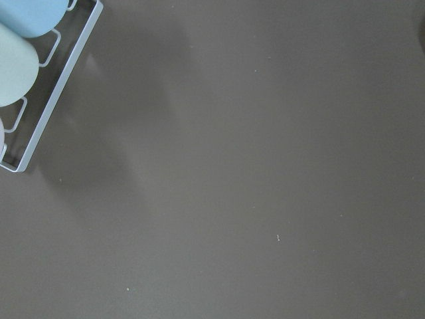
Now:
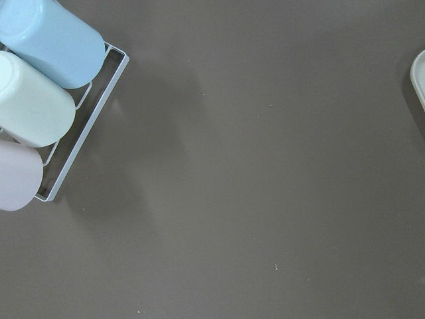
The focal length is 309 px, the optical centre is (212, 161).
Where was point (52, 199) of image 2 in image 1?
[23, 170]
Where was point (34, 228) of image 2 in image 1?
[6, 204]
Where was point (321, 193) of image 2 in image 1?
[324, 155]
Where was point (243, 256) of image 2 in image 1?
[239, 226]
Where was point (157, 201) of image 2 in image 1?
[143, 169]
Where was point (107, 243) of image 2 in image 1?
[88, 217]
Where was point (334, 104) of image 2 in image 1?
[340, 54]
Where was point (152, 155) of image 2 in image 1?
[135, 118]
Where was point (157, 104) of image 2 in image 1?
[138, 58]
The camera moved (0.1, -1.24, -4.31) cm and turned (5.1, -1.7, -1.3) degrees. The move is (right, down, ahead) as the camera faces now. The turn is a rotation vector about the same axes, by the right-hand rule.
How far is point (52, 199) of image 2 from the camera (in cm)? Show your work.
Match in image 1: (23, 170)
Lens distortion: small
Corrected for the turn = (23, 170) rotated by (-5.1, 1.7, 1.3) degrees = (34, 193)
Disparity in x = 34 − 52 = -18 px
Pixels from centre = 34 − 212 = -178 px
Depth = (focal length × move right − pixels from centre × move ahead) ÷ disparity = (309 × 0.1 − (-178) × (-4.31)) ÷ (-18) = (30.9 − 767.18) ÷ (-18) = -736.28 ÷ (-18) = 40.9 cm
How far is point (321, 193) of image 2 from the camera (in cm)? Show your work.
Match in image 1: (324, 155)
Lens distortion: small
Corrected for the turn = (324, 155) rotated by (-5.1, 1.7, 1.3) degrees = (335, 185)
Disparity in x = 335 − 321 = 14 px
Pixels from centre = 335 − 212 = 123 px
Depth = (focal length × move right − pixels from centre × move ahead) ÷ disparity = (309 × 0.1 − 123 × (-4.31)) ÷ 14 = (30.9 − (-530.13)) ÷ 14 = 561.03 ÷ 14 = 40.1 cm
